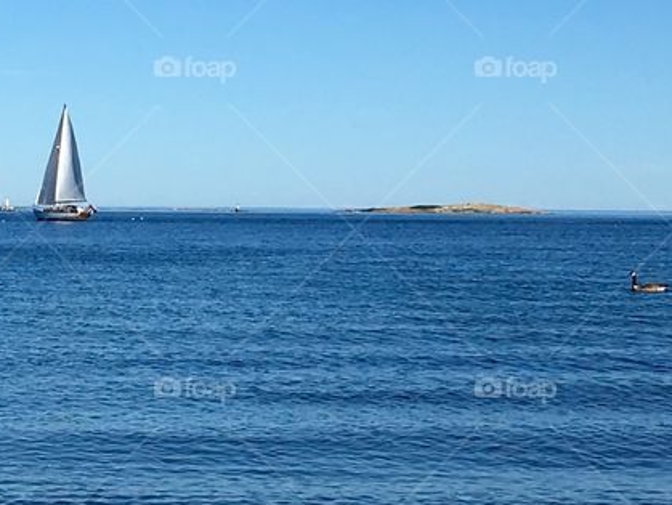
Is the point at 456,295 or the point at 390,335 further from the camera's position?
the point at 456,295

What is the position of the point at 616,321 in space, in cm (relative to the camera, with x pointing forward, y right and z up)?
(6491, 1465, -357)

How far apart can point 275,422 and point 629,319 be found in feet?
122

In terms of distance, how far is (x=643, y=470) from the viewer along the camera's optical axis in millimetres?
28999

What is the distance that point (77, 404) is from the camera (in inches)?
1379

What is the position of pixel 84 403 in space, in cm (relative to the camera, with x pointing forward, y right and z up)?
(3540, -774, -467)

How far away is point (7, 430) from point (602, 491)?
15.0 m

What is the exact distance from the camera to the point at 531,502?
25585 millimetres

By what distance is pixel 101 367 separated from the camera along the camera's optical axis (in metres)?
43.3

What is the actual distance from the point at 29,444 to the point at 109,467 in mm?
3177

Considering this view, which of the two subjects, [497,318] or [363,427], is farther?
[497,318]

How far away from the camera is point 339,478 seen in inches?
1060

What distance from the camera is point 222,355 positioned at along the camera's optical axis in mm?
47359

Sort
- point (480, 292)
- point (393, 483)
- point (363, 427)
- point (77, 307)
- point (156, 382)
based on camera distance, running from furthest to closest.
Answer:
1. point (480, 292)
2. point (77, 307)
3. point (156, 382)
4. point (363, 427)
5. point (393, 483)

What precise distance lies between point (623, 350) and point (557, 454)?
75.2ft

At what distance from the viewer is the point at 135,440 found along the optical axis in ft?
99.1

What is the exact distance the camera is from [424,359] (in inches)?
1837

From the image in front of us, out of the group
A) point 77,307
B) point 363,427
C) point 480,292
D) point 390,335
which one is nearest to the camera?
point 363,427

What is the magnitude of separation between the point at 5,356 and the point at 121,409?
13.1 m

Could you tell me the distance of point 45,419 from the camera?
1281 inches

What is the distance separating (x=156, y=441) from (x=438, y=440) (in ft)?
24.2

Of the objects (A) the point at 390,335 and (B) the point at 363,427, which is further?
(A) the point at 390,335

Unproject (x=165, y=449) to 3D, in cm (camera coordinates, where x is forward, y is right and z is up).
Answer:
(2916, -427, -495)
